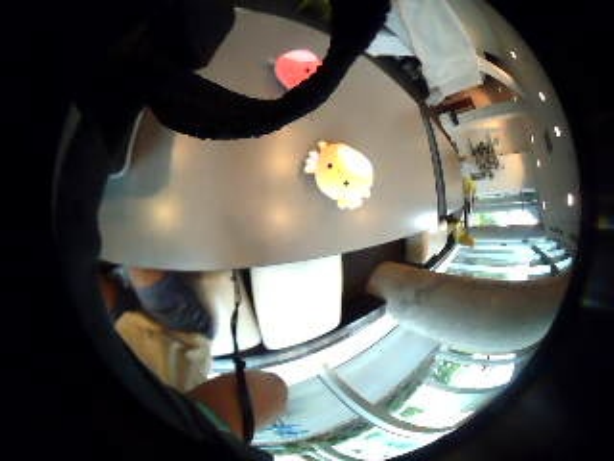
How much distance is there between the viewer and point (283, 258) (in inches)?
13.38

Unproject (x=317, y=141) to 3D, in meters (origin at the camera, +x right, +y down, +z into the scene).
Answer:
(0.015, -0.205, 0.338)

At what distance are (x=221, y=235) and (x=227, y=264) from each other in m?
0.065

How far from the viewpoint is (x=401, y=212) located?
55.4 centimetres

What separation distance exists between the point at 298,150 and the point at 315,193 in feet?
0.363

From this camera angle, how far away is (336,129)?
35.8 cm

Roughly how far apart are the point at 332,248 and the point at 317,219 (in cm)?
10.1

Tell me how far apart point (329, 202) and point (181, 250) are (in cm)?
36.4

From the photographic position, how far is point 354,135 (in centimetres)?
38.9

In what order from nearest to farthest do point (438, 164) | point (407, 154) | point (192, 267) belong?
point (192, 267), point (407, 154), point (438, 164)

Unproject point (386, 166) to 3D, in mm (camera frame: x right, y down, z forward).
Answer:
(278, -207, 478)

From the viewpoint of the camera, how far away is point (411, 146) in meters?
0.567

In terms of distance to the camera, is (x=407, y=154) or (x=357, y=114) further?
(x=407, y=154)

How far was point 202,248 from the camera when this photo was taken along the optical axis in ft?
0.819

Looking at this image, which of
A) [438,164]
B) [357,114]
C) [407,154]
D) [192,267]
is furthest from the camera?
[438,164]

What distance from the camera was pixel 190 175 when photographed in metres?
0.222

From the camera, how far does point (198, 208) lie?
239 millimetres

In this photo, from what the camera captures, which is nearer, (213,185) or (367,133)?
(213,185)

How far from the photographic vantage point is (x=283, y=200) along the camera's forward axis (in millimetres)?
320

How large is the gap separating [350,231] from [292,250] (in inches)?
7.22

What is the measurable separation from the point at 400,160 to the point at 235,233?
0.648 meters

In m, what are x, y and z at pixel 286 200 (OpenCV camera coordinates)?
(-0.056, -0.048, 0.325)

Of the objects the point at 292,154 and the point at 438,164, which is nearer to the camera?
the point at 292,154
